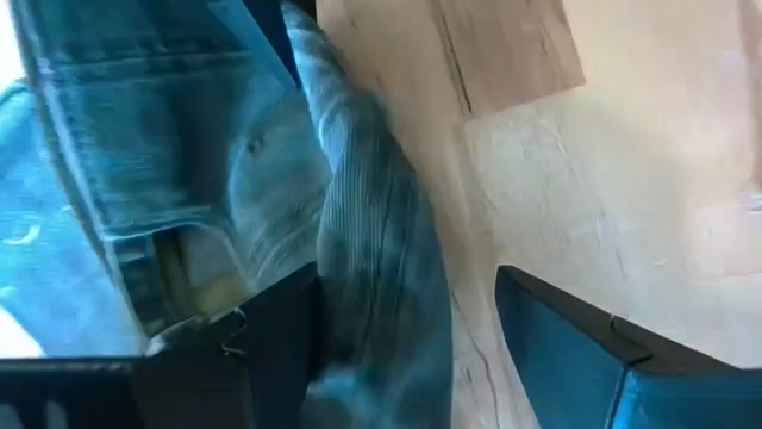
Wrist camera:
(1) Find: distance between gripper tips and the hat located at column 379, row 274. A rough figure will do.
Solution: About 2 centimetres straight-line.
